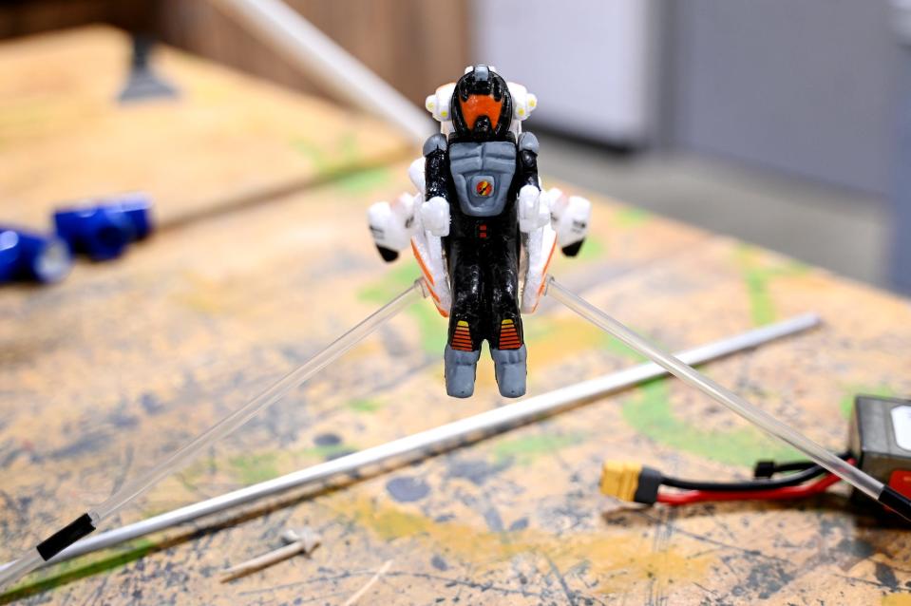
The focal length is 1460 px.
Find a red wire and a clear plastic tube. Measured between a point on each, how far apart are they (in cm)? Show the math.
Red wire: pixel (750, 493), depth ≈ 52.9 cm
Clear plastic tube: pixel (715, 390), depth ≈ 49.5 cm
Difference in the image plane ≈ 4.3 cm
Depth difference = 52.9 − 49.5 = 3.4 cm
Total distance = √(difference in the image plane² + depth difference²) = √(4.3² + 3.4²) = 5.5 cm
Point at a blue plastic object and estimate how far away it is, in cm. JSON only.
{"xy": [105, 225], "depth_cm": 73.1}
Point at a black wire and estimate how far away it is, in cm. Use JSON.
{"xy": [760, 482], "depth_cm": 52.6}
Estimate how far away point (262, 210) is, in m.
0.790
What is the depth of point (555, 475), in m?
0.550
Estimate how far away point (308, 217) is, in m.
0.777
